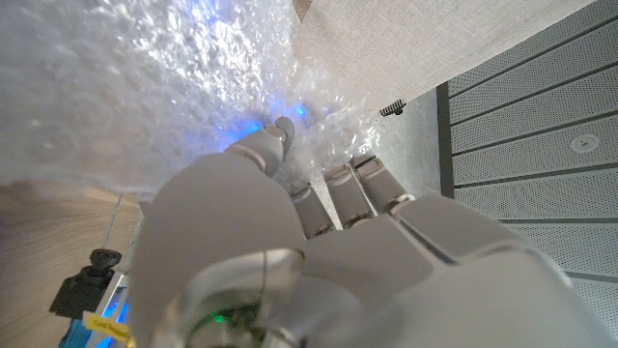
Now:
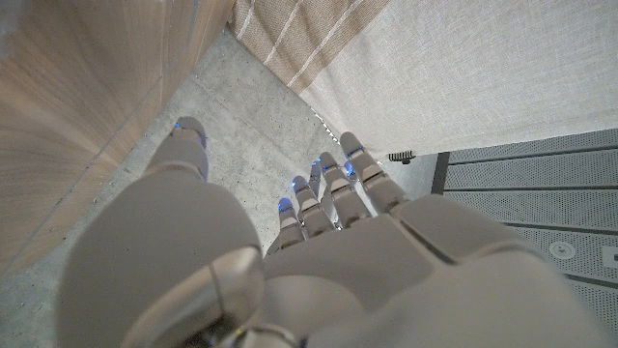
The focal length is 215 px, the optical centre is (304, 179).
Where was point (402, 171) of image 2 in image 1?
[402, 122]
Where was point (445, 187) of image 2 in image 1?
[451, 121]
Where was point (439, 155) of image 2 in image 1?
[437, 88]
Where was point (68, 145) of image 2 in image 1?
[92, 202]
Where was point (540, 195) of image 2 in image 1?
[550, 95]
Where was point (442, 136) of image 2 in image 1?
[424, 75]
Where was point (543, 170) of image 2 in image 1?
[548, 68]
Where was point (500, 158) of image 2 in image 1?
[500, 71]
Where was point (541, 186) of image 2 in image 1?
[549, 85]
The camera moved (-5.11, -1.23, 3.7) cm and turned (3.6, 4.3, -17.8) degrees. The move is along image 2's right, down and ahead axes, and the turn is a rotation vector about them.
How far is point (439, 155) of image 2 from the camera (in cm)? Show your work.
In image 1: (437, 88)
Lens distortion: small, but non-square pixels can throw off triangulation
Depth ≈ 155.7 cm
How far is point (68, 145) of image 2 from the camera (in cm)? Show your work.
In image 1: (92, 202)
Lens distortion: small
Corrected for the turn = (92, 202) rotated by (-3.6, -4.3, 17.8) degrees = (59, 144)
Disparity in x = 59 − 68 = -9 px, too small to triangulate
Depth ≈ 24.1 cm
